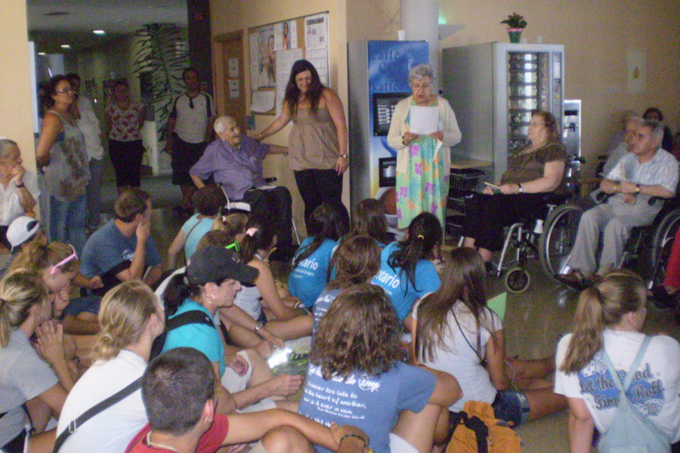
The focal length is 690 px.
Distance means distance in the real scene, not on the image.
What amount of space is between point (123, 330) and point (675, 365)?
1.78 meters

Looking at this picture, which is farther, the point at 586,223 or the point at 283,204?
the point at 283,204

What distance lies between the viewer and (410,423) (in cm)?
233

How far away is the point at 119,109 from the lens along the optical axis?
814 centimetres

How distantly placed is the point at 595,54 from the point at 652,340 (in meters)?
6.53

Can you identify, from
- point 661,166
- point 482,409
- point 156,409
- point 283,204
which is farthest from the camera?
point 283,204

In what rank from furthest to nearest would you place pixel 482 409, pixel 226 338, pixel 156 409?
pixel 226 338 > pixel 482 409 > pixel 156 409

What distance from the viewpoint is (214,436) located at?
1.99 m

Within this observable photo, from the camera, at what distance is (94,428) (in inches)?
75.0

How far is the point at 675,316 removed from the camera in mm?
4383

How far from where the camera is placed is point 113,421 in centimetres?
193

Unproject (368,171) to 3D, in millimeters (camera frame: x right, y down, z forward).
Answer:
(252, -486, 6137)

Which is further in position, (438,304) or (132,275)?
(132,275)

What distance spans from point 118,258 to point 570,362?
8.24ft

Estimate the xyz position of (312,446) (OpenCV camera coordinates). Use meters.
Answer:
(-0.09, 0.69, 2.15)

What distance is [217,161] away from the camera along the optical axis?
18.9 ft

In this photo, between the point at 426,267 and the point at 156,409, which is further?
the point at 426,267

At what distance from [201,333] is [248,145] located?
12.2 feet

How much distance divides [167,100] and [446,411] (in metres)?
11.6

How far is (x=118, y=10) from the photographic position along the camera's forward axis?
34.4ft

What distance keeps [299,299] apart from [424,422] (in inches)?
70.1

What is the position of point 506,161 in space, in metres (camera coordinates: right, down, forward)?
(1.58, -0.61, 6.56)

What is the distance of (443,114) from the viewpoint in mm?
5547
